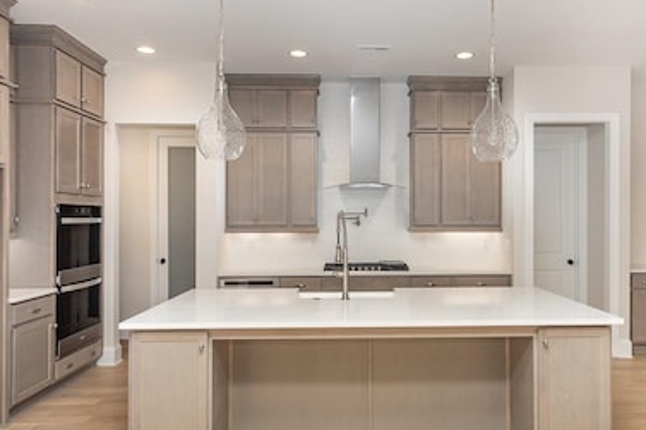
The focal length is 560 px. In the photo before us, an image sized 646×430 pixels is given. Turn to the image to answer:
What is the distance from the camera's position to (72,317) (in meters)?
4.52

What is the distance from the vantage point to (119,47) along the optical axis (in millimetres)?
4689

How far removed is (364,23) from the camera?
4002 millimetres

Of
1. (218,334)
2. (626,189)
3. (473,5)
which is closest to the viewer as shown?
(218,334)

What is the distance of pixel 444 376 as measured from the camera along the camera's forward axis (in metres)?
3.15

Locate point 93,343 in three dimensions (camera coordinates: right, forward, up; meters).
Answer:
(-1.92, 4.83, -1.09)

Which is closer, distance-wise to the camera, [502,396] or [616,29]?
[502,396]

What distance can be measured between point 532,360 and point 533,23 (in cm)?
245

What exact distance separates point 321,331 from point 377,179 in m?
2.86

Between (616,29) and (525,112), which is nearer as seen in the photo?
(616,29)

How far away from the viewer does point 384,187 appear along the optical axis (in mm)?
5566

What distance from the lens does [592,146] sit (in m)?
5.53

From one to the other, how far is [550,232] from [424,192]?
160 cm

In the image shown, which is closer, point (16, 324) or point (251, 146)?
point (16, 324)

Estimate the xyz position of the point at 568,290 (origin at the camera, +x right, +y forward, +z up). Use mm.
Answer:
(2657, 5824, -816)

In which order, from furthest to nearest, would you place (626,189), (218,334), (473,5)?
(626,189) > (473,5) > (218,334)

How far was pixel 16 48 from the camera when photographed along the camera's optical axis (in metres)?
4.25

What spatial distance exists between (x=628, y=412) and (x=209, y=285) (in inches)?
142

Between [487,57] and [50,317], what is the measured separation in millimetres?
4026

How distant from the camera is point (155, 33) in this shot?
4.33m

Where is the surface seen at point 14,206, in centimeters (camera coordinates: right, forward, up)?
(-223, 422, 6)

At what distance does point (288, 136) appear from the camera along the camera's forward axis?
538 centimetres

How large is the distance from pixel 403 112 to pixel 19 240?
359 centimetres
